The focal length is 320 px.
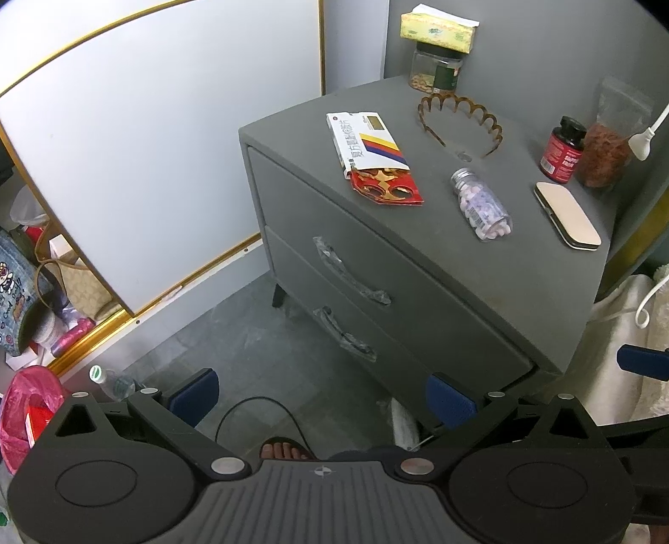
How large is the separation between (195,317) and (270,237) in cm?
36.1

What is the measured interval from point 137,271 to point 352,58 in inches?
27.66

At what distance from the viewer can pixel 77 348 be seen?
564 mm

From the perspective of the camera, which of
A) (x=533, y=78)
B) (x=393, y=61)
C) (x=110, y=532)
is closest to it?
(x=110, y=532)

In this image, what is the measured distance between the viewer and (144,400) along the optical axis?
0.079 m

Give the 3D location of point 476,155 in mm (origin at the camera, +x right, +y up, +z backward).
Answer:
(195, 163, -388)

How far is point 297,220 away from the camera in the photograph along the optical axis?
17.31 inches

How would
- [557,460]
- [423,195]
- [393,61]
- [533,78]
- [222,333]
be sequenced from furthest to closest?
[222,333] > [393,61] > [533,78] > [423,195] > [557,460]

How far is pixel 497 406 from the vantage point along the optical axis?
82 mm

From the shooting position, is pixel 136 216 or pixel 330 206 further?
pixel 136 216

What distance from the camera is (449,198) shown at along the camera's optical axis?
32.6cm

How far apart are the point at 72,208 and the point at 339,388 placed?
649 millimetres

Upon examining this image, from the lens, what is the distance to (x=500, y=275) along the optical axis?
266 mm

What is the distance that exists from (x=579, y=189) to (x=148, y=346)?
3.160ft

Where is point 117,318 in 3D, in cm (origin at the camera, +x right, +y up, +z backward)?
(-51.1, -10.1, -62.3)

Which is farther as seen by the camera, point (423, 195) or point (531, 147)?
point (531, 147)

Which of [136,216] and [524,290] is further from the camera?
[136,216]

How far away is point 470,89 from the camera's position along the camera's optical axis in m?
0.519

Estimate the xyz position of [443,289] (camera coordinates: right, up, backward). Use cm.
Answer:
(10.1, -1.5, -28.5)

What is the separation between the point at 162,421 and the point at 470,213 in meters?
0.308

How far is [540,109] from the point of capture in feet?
1.414

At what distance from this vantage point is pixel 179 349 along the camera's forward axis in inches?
28.44

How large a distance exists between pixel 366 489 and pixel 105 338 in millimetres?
788
